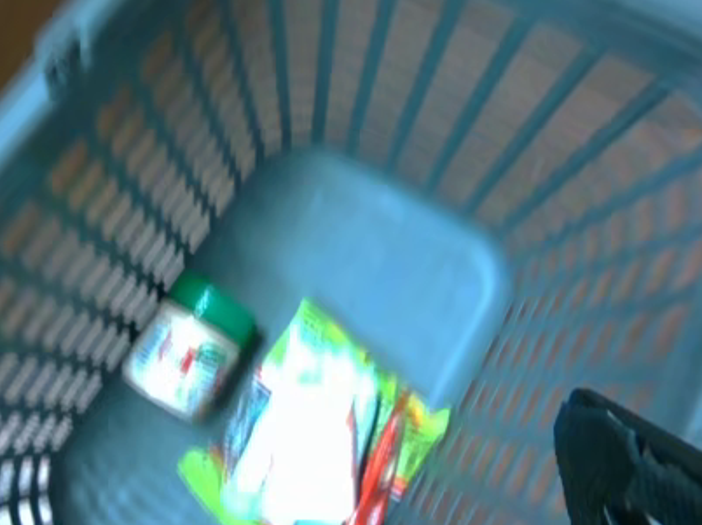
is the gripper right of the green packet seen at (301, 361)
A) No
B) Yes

A

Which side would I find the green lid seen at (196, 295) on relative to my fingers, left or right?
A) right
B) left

B

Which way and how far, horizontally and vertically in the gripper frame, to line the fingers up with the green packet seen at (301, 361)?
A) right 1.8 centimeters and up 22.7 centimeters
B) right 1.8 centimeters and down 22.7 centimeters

B

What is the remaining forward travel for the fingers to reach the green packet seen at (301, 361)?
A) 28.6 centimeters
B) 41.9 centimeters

A

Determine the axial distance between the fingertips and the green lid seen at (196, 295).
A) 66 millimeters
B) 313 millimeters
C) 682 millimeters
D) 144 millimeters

B

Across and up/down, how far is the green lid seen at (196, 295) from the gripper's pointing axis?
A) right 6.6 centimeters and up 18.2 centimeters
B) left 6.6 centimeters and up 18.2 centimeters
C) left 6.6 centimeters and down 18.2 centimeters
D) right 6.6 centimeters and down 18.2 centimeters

C

